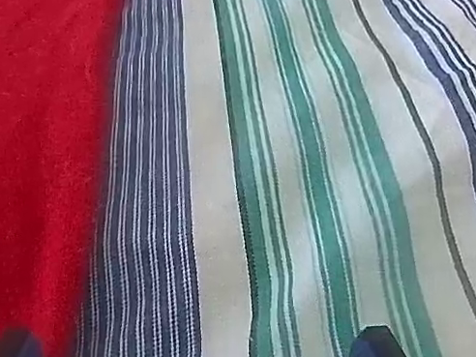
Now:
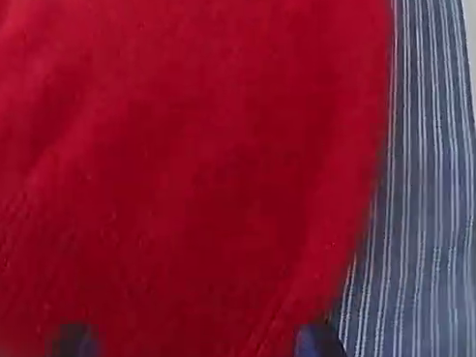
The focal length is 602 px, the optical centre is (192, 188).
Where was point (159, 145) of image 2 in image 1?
out of view
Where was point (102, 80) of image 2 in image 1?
out of view
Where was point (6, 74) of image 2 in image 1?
out of view
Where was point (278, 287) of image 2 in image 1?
out of view
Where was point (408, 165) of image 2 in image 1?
[123, 257]
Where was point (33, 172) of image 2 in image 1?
out of view
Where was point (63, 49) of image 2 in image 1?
out of view
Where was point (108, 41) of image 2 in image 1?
out of view
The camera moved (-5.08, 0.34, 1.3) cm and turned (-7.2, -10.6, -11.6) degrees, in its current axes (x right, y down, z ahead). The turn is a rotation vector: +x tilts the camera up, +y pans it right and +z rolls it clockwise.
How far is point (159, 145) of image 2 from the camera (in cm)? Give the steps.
Same point in image 1: out of view, so can't triangulate
Depth ≈ 17.7 cm
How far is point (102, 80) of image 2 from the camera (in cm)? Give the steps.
Same point in image 1: out of view, so can't triangulate
Depth ≈ 19.8 cm
